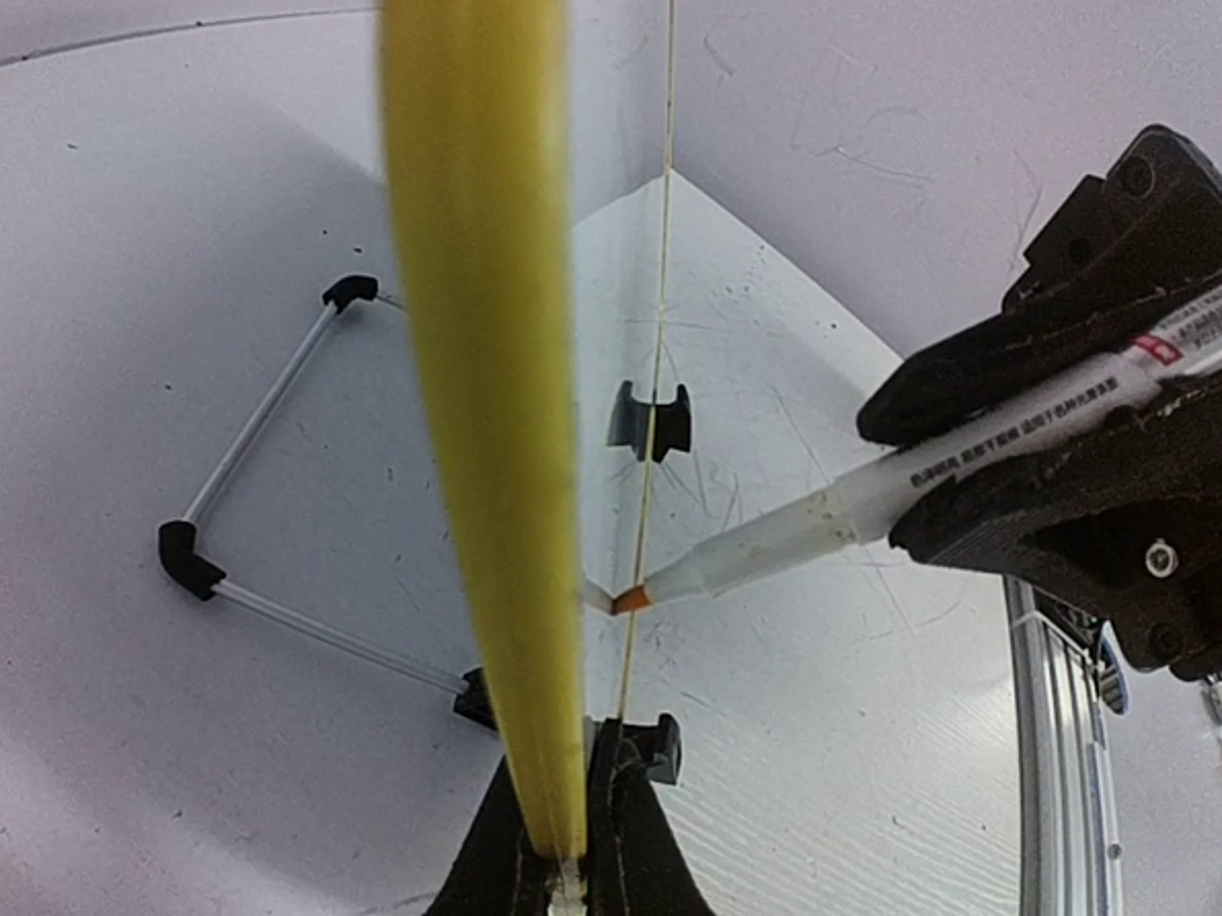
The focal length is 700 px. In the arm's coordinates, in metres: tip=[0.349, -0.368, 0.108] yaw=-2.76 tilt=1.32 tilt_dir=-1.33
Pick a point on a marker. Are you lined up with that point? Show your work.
Marker: pixel (711, 561)
Spot straight below the gripper: (380, 867)
Gap right in the picture ≈ 0.007 m
Gap up in the picture ≈ 0.023 m
Picture right, in the arm's axes = (cos(yaw), sin(yaw)) = (cos(-2.76), sin(-2.76)) = (-0.928, -0.372)
Picture up, in the arm's axes = (-sin(yaw), cos(yaw)) = (0.372, -0.928)
Move = gap right × picture right + gap up × picture up = 0.007 × (-0.928, -0.372) + 0.023 × (0.372, -0.928) = (0.002, -0.024) m
New position = tip + move = (0.349, -0.368) + (0.002, -0.024) = (0.351, -0.392) m
Distance to move = √(0.002² + (-0.024)²) = 0.024 m
Lined up (within 0.02 m)? 0.024 ≥ 0.02, so no
